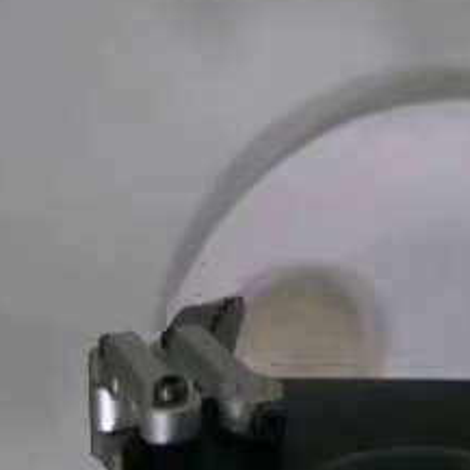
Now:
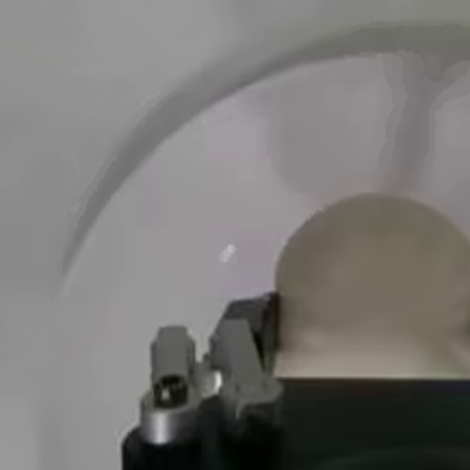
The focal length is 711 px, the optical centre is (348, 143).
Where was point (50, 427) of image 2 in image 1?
hidden
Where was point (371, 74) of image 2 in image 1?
[408, 121]
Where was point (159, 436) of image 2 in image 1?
on the gripper
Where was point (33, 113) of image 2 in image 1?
[115, 188]
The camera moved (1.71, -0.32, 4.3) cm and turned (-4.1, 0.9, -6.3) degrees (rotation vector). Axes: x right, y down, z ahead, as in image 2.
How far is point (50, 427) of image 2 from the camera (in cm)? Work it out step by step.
Match in image 1: hidden, so can't triangulate
Estimated depth ≈ 31.4 cm
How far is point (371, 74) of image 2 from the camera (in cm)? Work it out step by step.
Match in image 1: (408, 121)
Lens distortion: small
Without the rotation = (408, 121) rotated by (4.1, -0.9, 6.3) degrees = (402, 76)
Disparity in x = 402 - 371 = 31 px
Pixels from centre = 402 - 348 = 54 px
Depth = (focal length × move right - pixels from centre × move ahead) / disparity = (711 × 1.71 - 54 × 4.3) / 31 = (1215.81 - 232.2) / 31 = 983.61 / 31 = 31.7 cm
